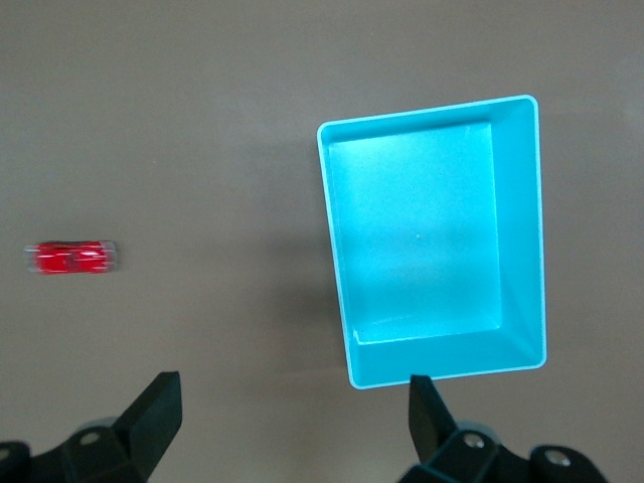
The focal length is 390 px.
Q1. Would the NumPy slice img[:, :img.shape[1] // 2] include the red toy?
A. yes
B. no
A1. A.

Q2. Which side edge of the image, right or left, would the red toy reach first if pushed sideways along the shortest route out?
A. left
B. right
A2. A.

